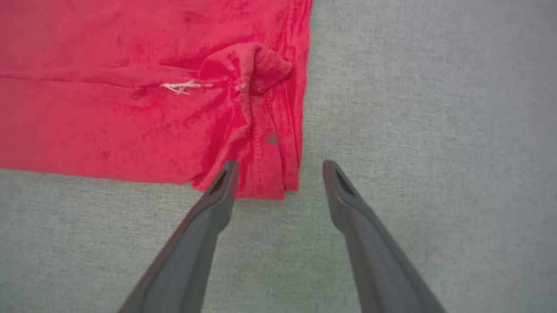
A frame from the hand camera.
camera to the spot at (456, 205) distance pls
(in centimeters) approximately 14.3 centimeters
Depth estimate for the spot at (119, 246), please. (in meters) approximately 0.125 meters
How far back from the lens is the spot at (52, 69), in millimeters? approximately 128 millimeters
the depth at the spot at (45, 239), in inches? approximately 4.8 inches
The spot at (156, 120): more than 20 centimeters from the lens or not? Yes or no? no
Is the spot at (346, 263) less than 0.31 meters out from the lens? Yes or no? yes
